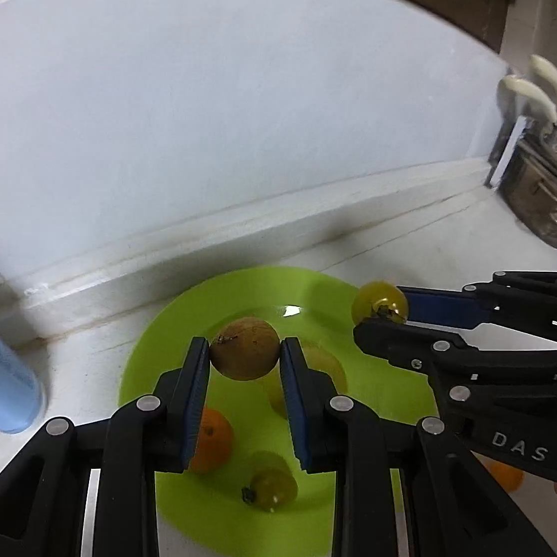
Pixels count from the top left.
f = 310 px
**Is the width of the small brown fruit located at (243, 351) above 4.6 cm? Return JSON.**
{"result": false}

**Which has the larger depth value, the small brown fruit located at (243, 351) or the lime-green plate? Return JSON.**
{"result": "lime-green plate"}

